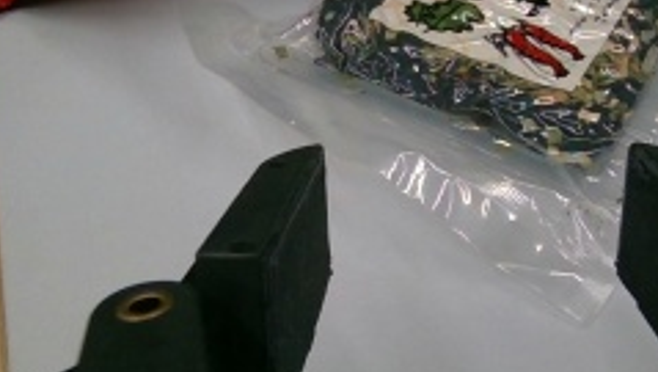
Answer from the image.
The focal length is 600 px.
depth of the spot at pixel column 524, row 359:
6.8 inches
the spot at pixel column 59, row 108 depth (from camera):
11.1 inches
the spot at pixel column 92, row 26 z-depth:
12.7 inches
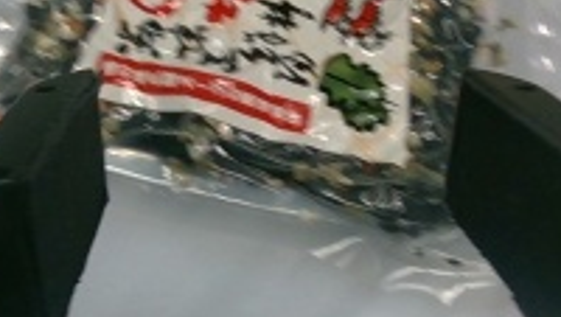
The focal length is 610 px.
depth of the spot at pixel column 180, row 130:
7.8 inches
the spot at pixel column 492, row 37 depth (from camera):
10.2 inches
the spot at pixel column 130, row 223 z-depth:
7.7 inches
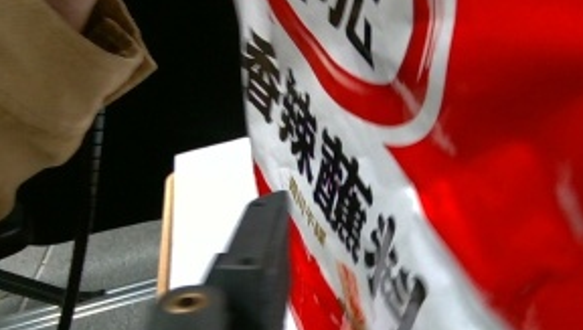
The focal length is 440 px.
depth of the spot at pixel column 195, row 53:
42.2 inches
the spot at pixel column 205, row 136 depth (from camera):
47.2 inches
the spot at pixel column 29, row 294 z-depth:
50.6 inches
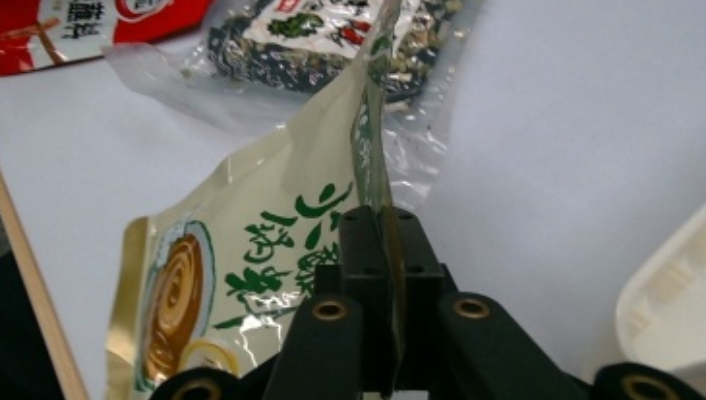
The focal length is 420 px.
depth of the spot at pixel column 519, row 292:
6.7 inches
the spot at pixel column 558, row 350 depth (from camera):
6.2 inches
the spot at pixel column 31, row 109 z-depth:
10.9 inches
